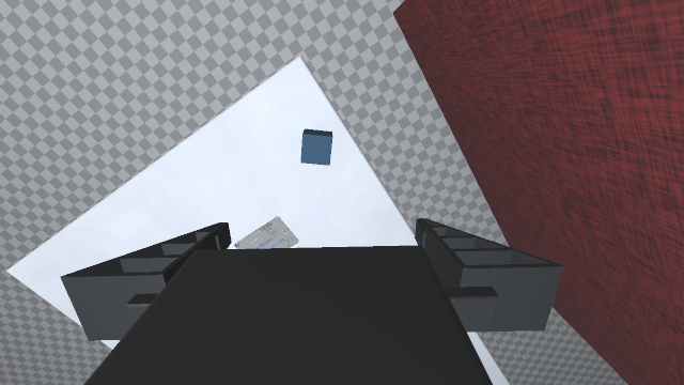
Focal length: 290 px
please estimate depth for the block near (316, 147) around 363 millimetres
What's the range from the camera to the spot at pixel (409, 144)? around 1159 millimetres
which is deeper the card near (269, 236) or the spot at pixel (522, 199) the spot at pixel (522, 199)
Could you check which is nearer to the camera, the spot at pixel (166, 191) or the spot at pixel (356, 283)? the spot at pixel (356, 283)
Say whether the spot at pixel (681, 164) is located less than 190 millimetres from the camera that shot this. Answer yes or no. no
